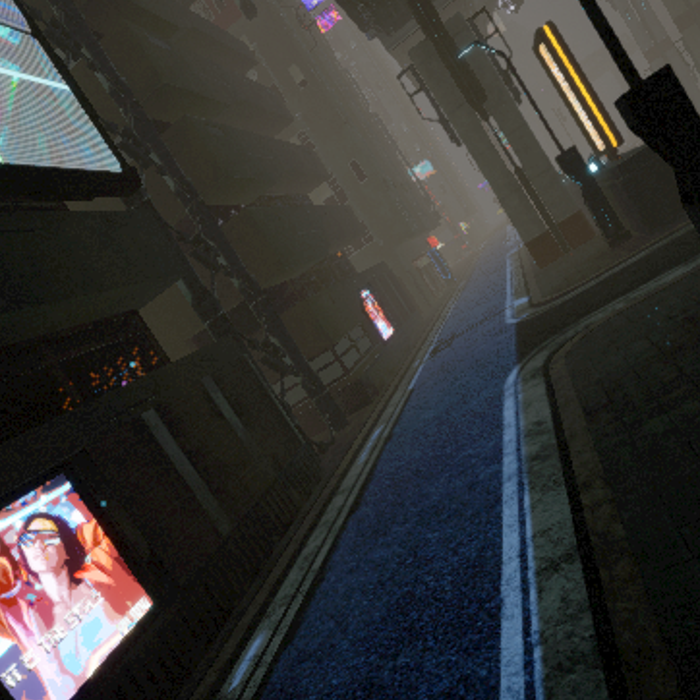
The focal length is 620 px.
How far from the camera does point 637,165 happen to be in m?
15.8

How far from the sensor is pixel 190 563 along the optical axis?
27.0 feet

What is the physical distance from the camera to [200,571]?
8.30 m

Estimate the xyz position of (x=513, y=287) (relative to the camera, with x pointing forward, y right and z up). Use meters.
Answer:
(22.87, 5.98, 2.28)

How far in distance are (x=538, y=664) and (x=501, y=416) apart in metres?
5.64

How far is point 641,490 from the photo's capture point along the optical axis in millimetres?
5410

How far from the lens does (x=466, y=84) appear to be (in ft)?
69.9

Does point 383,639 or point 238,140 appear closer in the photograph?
point 383,639

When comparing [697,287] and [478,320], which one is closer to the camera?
[697,287]

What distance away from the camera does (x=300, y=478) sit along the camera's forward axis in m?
11.9

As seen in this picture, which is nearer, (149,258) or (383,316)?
(149,258)

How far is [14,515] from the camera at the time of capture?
6.50 m

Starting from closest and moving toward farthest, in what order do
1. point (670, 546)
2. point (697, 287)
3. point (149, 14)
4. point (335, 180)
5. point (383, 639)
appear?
point (670, 546), point (383, 639), point (697, 287), point (149, 14), point (335, 180)

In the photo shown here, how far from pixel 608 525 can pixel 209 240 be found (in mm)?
13179

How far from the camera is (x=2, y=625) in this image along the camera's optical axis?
5799 mm

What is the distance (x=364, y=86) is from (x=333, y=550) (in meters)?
79.4

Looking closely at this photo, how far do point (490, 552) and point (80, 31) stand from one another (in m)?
16.3

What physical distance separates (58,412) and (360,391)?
367 inches

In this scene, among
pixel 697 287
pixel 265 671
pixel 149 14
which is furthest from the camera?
pixel 149 14

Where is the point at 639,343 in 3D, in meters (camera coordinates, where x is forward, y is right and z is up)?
(8.98, 4.15, 0.09)

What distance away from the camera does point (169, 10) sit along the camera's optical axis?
2076 cm

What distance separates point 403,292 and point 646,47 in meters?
42.1

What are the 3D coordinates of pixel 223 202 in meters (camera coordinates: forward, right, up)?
(19.34, -3.96, 4.60)
